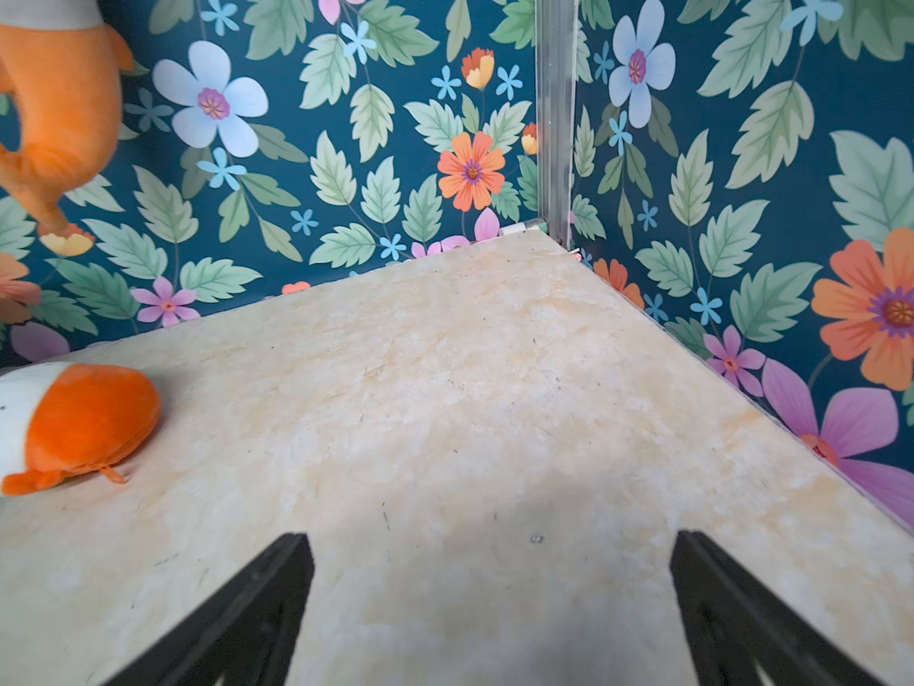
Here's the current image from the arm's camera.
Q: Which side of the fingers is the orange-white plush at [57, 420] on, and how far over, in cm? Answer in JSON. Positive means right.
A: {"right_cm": -26.3}
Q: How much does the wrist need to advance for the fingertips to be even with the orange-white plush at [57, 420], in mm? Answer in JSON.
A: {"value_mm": 129}
